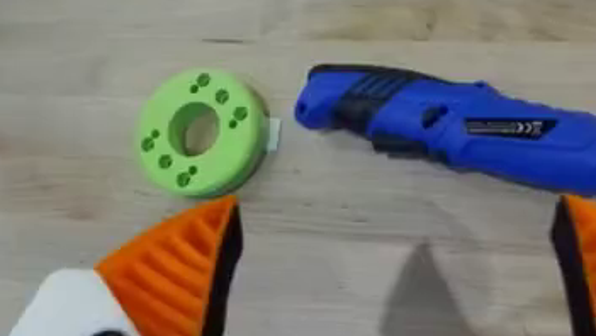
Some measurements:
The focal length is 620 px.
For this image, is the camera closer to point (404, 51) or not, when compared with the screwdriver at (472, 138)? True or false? false
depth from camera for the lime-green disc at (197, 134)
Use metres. approx. 0.446 metres
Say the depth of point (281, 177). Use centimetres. approx. 42.2 centimetres
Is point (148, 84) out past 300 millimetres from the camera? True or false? true
